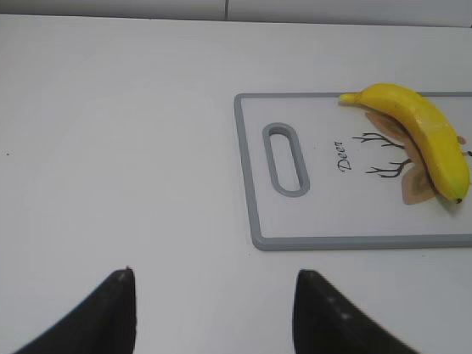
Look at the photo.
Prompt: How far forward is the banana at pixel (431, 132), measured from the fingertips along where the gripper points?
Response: 34.7 centimeters.

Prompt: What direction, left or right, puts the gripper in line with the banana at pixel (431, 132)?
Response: Right.

